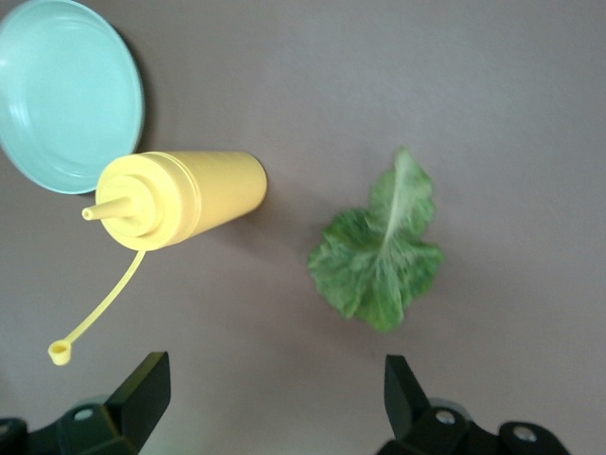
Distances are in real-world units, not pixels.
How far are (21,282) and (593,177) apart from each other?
66.2 cm

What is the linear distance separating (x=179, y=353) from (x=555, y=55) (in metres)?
0.486

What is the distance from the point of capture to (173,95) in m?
0.382

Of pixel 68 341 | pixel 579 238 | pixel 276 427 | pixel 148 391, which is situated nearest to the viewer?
pixel 148 391

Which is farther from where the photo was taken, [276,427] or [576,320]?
[276,427]

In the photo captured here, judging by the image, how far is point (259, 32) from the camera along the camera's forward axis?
13.69 inches

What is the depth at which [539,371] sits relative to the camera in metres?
0.346

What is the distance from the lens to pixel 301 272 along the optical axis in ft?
1.271

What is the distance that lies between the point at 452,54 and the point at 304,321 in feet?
0.962

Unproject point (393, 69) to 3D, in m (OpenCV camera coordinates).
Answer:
(0.079, -0.142, 0.325)

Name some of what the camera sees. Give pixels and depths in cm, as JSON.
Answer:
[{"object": "lettuce", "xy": [383, 250], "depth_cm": 34.2}, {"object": "mint plate", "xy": [66, 95], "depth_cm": 40.8}]

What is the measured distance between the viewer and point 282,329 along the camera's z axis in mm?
406

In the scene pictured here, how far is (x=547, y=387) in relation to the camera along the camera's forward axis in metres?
0.347

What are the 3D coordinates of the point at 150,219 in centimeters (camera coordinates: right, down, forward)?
(-9.2, -0.6, 21.7)

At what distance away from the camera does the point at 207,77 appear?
36.9 centimetres

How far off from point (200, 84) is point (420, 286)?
0.301 m

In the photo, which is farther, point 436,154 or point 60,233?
point 60,233

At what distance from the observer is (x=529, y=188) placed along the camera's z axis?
0.317 m
